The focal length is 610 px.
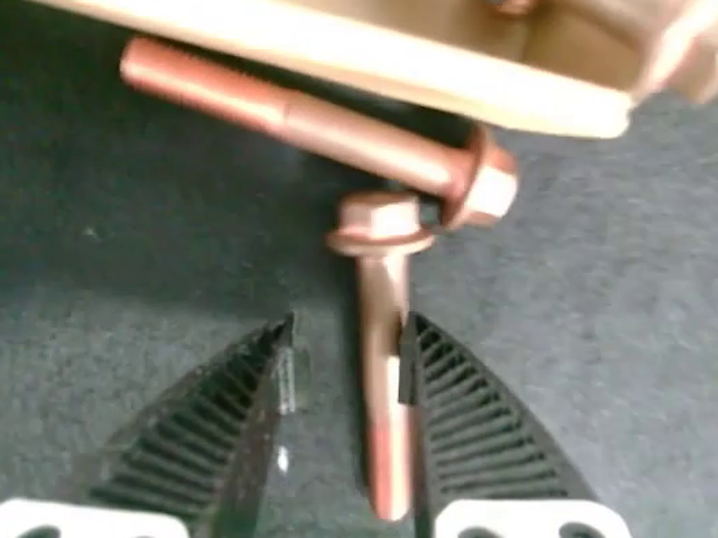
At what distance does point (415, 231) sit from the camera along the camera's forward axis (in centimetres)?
12.1

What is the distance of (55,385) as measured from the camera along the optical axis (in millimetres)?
123

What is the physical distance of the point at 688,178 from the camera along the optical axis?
13.4 cm

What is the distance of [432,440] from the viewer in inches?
3.61

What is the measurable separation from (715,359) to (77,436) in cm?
14.2

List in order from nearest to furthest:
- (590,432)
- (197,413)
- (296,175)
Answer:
(197,413) < (296,175) < (590,432)

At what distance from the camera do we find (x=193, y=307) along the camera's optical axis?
0.406 ft

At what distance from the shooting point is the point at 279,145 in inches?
4.69

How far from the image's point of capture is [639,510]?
0.499 ft

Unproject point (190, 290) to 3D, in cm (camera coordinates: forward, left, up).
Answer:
(12.3, 3.4, -0.4)

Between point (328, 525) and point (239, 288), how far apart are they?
5.8 cm

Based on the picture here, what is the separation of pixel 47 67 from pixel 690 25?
103 mm

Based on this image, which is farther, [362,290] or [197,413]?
[362,290]

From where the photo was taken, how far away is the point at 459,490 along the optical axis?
0.083 metres

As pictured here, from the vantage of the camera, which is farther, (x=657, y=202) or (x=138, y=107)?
(x=657, y=202)

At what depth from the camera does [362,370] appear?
5.18 inches

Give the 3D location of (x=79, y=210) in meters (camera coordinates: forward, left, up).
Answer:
(0.116, 0.053, 0.011)

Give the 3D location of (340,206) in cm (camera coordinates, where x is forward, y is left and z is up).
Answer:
(12.1, 0.4, 1.2)

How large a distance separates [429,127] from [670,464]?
101mm

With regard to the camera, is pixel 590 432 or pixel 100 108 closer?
pixel 100 108

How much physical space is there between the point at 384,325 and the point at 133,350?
0.051 m

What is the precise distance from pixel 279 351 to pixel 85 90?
6.0cm

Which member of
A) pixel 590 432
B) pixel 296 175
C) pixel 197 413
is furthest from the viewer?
pixel 590 432
